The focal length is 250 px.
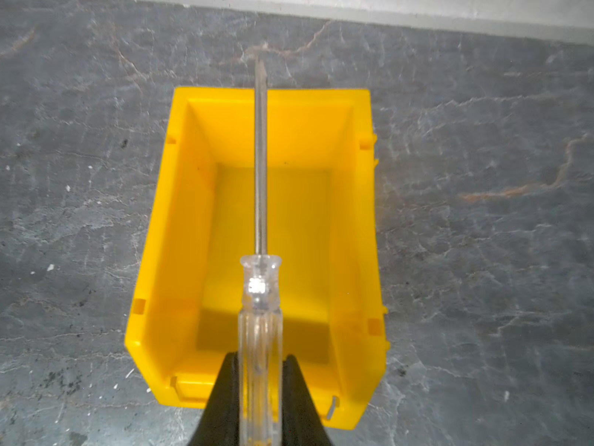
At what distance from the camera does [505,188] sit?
227 mm

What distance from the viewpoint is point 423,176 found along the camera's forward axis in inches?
8.96

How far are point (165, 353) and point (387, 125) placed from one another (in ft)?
0.800

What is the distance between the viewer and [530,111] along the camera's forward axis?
0.249 meters

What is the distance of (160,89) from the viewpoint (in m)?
0.245

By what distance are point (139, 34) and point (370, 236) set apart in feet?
1.063

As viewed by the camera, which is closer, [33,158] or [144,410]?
[144,410]

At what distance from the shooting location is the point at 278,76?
25.2 centimetres

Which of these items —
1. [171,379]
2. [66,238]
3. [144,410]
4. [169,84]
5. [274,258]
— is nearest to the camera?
[274,258]

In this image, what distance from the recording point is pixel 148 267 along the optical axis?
0.123 metres

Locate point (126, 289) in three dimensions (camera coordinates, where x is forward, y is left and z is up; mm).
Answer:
(193, 142, -51)

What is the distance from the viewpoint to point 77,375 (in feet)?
0.575

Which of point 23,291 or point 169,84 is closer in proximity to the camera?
point 23,291

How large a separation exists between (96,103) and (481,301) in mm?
386

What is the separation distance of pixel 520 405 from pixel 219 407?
0.221 m

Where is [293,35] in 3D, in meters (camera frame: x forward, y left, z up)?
(0.267, 0.006, 0.185)

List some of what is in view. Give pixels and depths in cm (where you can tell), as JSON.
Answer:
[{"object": "screwdriver", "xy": [260, 246]}, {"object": "bin", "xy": [168, 239], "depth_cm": 13.3}]

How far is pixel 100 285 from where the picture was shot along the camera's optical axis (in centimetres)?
19.3
